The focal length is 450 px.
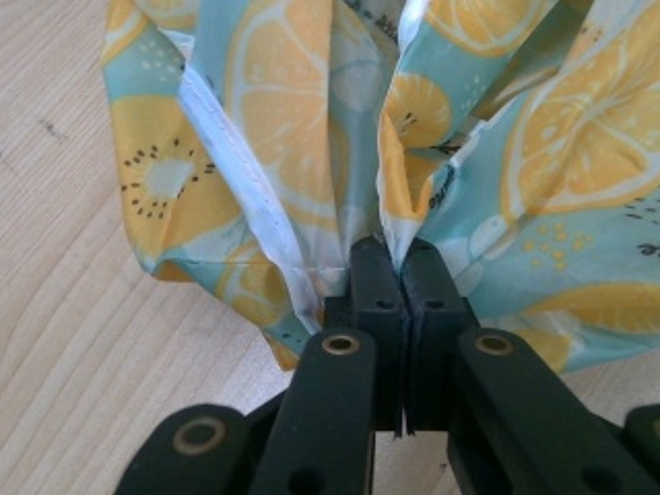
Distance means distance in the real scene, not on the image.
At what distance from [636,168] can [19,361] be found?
18.8 centimetres

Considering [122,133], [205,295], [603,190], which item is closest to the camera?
[603,190]

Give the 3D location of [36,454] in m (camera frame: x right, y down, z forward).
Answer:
(-0.094, 0.067, 0.145)

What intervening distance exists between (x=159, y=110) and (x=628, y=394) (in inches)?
5.45

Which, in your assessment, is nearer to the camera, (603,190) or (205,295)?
(603,190)

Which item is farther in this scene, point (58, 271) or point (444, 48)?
point (58, 271)

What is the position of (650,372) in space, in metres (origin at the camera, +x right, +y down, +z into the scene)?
(0.085, 0.033, 0.115)

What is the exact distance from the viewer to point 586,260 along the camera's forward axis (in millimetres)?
91

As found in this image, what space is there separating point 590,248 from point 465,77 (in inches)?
2.17

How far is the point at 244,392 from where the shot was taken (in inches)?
5.34

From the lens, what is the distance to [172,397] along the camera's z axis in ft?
0.459

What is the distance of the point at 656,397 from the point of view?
0.372 feet

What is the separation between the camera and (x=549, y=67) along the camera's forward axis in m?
0.121

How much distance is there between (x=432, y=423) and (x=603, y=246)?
0.169 ft

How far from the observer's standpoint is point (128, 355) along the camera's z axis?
5.74 inches

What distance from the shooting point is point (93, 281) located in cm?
15.4

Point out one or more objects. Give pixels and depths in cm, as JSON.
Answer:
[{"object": "cloth", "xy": [485, 135], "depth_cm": 9.5}]

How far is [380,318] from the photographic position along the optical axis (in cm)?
7.7
